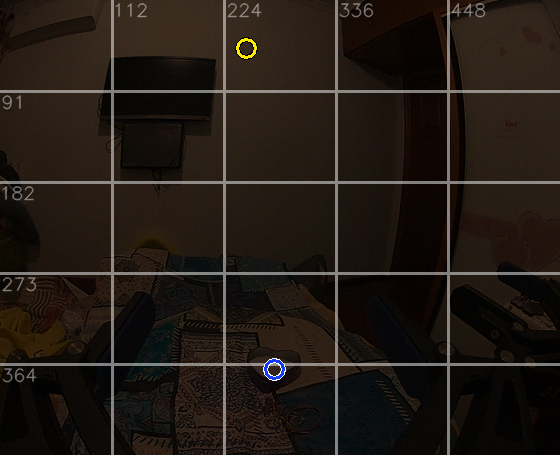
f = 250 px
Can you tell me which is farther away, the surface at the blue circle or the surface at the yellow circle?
surface at the yellow circle
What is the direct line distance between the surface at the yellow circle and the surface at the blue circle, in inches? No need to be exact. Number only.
74
